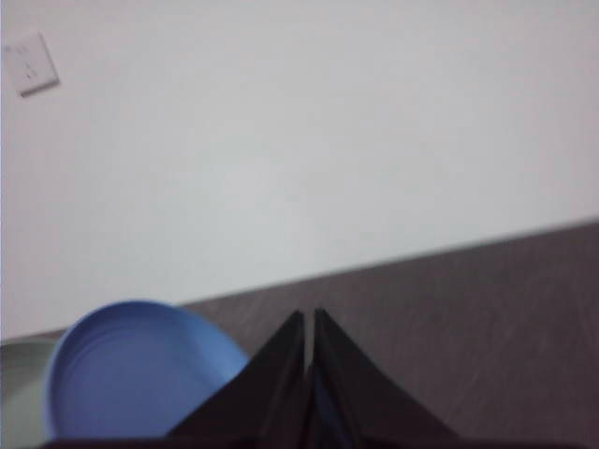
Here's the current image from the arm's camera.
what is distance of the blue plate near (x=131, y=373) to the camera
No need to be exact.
34 cm
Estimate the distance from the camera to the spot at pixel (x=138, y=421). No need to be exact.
32 cm
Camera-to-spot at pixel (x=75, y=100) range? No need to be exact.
76 cm
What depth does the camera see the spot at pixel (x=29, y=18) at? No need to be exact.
74 cm
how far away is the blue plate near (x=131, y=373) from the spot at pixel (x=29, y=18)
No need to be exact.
71 cm
